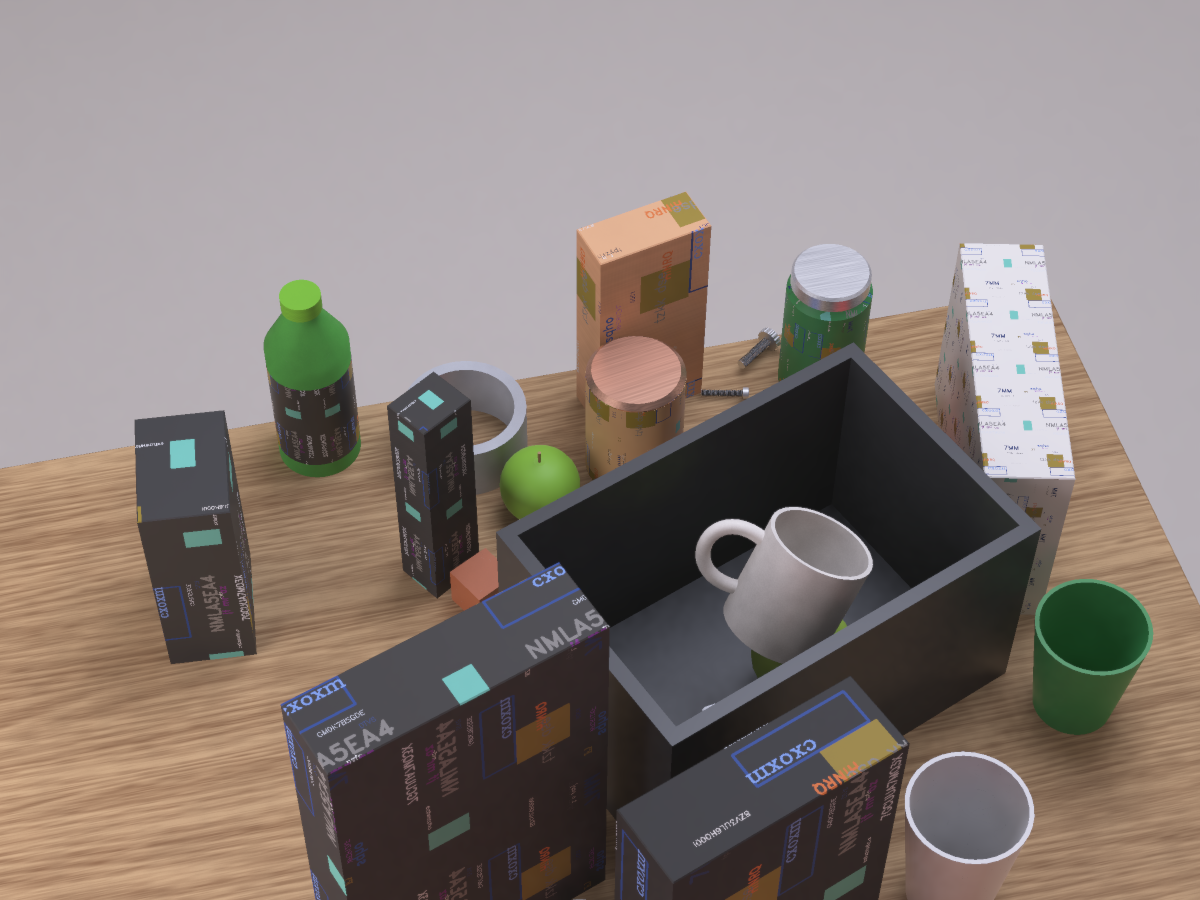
* **camera range to the cup located at (1086, 641):** 1.66 metres.
* **the box located at (434, 481) observed depth:** 1.62 metres.
* **spatial distance the box located at (434, 481) to the cup located at (1086, 641):** 0.47 metres.
* **depth reading for the point at (818, 385):** 1.65 metres.
* **farther from lens, the point at (987, 110) or the point at (918, 400):** The point at (987, 110).
* **true distance the point at (918, 400) to the bolt located at (764, 343):** 0.13 metres.
